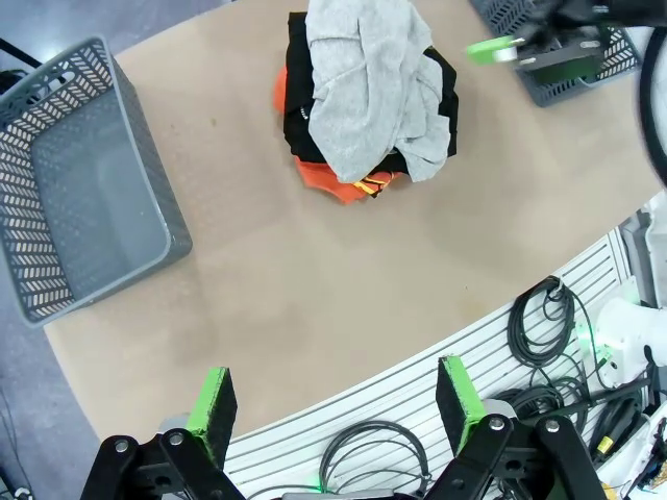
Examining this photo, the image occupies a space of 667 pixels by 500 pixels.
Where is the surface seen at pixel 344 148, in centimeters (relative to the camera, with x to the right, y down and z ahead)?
(1.3, -10.9, 39.0)

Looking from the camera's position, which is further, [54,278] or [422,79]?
[54,278]

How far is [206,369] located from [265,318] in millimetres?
108

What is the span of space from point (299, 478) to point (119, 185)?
591 millimetres

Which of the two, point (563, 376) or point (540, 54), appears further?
point (563, 376)

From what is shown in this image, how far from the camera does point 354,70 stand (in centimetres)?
35.0

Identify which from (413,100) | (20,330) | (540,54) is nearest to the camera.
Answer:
(540,54)

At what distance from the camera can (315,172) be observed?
462mm

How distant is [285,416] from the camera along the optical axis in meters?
0.480

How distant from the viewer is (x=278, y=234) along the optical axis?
1.589ft

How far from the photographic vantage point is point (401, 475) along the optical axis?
639mm

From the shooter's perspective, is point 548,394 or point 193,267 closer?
point 193,267

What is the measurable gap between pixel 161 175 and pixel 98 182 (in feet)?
0.395

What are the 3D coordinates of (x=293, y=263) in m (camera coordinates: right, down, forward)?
(-0.050, 0.015, 0.486)

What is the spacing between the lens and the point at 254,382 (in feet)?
1.565

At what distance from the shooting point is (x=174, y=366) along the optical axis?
466 mm

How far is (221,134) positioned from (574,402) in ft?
2.902

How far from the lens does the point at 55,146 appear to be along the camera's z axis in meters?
0.444

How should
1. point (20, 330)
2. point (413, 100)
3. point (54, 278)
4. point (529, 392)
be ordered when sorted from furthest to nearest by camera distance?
point (20, 330) > point (529, 392) > point (54, 278) > point (413, 100)

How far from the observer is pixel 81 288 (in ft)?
1.470

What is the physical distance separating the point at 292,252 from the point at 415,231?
0.551 feet

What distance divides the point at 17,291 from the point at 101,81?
0.307 metres

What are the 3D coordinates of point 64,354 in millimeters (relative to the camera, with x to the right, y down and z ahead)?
(-399, 154, 446)
